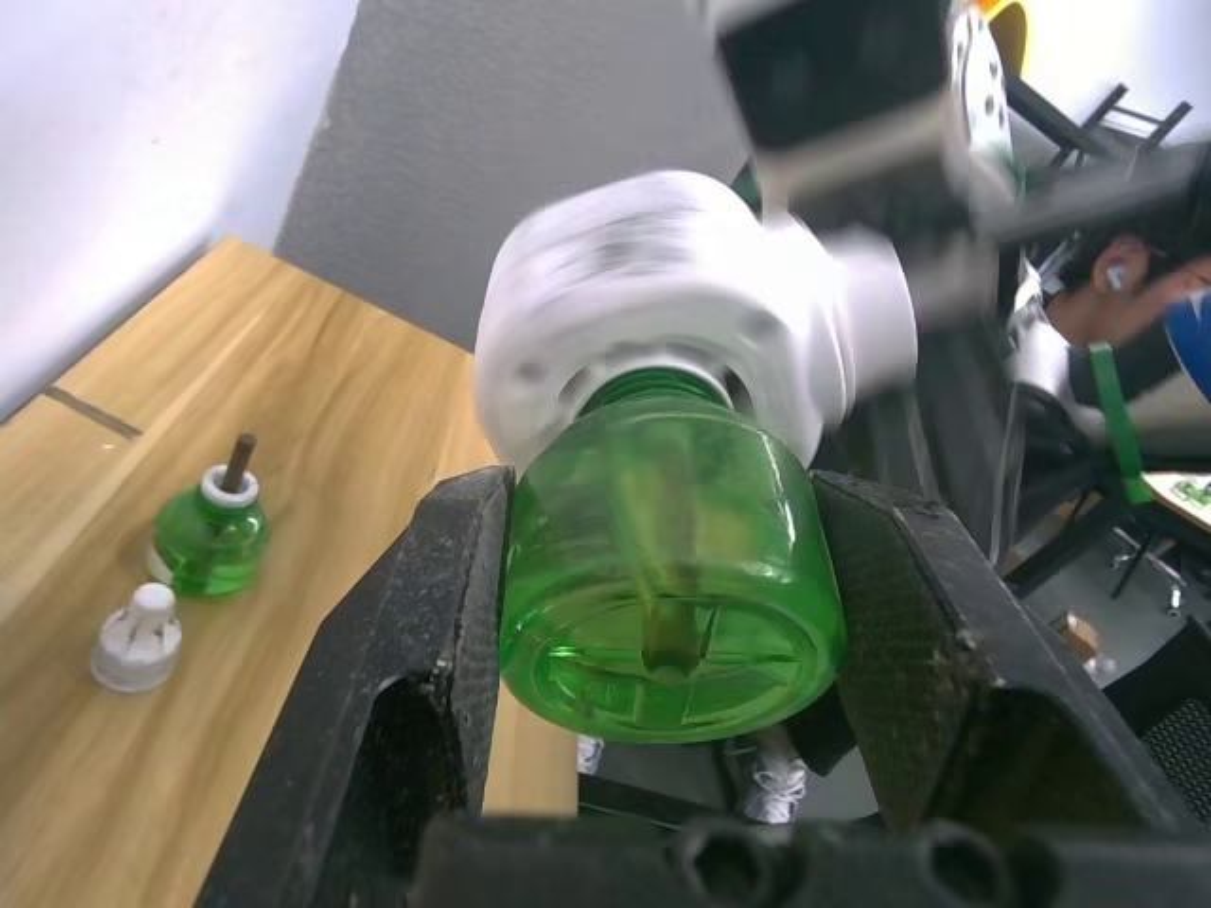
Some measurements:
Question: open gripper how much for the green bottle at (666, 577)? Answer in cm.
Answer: around 3.7 cm

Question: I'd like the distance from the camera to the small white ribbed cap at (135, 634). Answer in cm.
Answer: around 20.3 cm

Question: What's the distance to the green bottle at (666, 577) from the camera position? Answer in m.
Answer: around 0.076 m

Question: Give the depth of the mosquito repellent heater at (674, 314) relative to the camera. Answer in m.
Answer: around 0.112 m

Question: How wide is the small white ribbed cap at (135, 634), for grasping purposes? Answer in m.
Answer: around 0.021 m

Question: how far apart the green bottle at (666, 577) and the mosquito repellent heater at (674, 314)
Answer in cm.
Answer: around 4.9 cm

